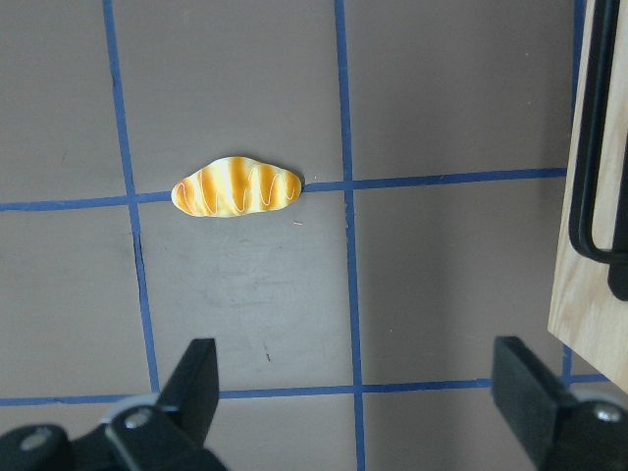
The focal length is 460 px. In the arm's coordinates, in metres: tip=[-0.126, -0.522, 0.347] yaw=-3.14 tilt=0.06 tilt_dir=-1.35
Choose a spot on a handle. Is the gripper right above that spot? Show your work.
Handle: pixel (599, 147)
Going straight down, the gripper lands at: (344, 222)
Error right in the picture ≈ 0.137 m
Error up in the picture ≈ 0.070 m
Picture right, in the arm's axes = (cos(yaw), sin(yaw)) = (cos(-3.14), sin(-3.14)) = (-1.000, -0.002)
Picture up, in the arm's axes = (-sin(yaw), cos(yaw)) = (0.002, -1.000)
Move = error right × picture right + error up × picture up = 0.137 × (-1.000, -0.002) + 0.070 × (0.002, -1.000) = (-0.137, -0.070) m
Goal = tip + move = (-0.126, -0.522) + (-0.137, -0.070) = (-0.263, -0.592) m
Distance to move = √((-0.137)² + (-0.070)²) = 0.154 m
Lined up (within 0.02 m)? 0.154 ≥ 0.02, so no
